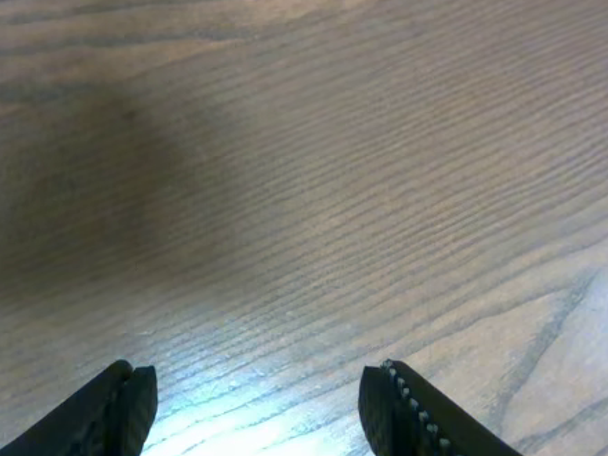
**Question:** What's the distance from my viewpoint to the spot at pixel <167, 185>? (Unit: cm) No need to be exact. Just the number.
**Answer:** 19

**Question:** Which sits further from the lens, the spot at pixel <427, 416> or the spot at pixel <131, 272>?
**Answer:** spot at pixel <131, 272>

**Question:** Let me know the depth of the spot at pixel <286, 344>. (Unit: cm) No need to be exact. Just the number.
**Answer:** 20

